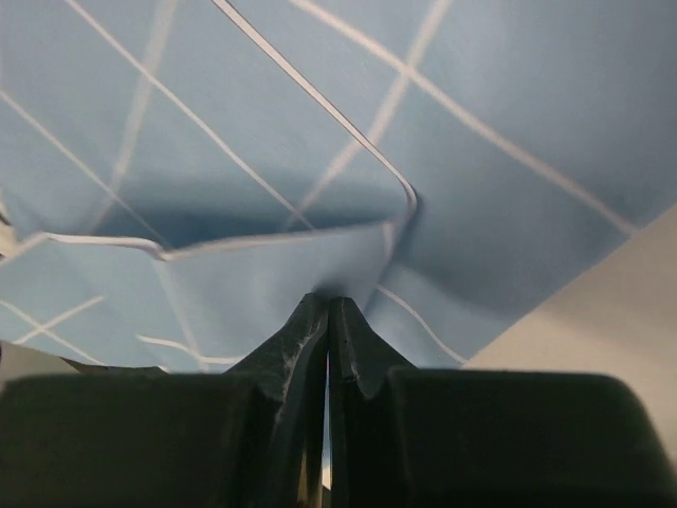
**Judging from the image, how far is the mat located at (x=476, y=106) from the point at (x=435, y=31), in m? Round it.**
roughly 0.02 m

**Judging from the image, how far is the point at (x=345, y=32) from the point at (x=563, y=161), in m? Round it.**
roughly 0.07 m

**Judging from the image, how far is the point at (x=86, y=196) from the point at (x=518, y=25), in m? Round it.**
roughly 0.23 m

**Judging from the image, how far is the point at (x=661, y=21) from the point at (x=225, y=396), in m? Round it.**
roughly 0.12 m

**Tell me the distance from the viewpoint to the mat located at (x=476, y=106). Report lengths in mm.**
The camera is 118 mm from the mat located at (x=476, y=106).

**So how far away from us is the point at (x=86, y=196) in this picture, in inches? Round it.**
Roughly 9 in.

